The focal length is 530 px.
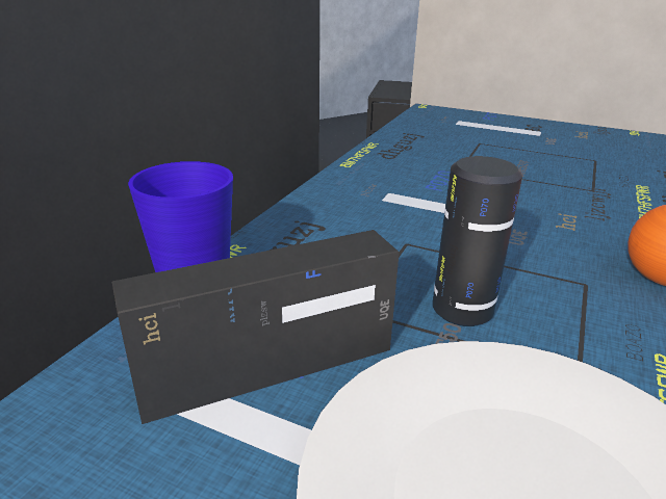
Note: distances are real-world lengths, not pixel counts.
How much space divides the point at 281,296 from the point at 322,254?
0.043m

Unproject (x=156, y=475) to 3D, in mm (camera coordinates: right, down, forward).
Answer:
(-104, 133, 310)

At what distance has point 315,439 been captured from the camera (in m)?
0.314

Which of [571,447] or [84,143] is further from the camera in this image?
[84,143]

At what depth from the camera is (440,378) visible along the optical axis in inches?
14.55

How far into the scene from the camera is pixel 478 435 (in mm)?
336

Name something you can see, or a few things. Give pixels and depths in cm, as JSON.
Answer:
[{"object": "can", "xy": [475, 238], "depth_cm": 39.8}, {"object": "cup", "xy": [184, 217], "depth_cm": 39.7}, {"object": "box", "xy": [255, 320], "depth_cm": 34.3}]

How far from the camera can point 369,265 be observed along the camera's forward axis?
36.3 centimetres

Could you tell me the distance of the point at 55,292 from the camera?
2.205 feet

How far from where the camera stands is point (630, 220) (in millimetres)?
630

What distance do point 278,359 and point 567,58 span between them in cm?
87.5

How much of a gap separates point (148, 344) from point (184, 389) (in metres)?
0.046

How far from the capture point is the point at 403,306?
466mm

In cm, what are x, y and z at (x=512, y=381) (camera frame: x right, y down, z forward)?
(12.7, 9.3, 37.0)

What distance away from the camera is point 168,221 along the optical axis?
39.8 centimetres

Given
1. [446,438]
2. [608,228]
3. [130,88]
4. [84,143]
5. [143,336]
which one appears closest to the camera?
[143,336]

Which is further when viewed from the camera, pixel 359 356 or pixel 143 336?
pixel 359 356

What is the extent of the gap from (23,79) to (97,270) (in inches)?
10.46
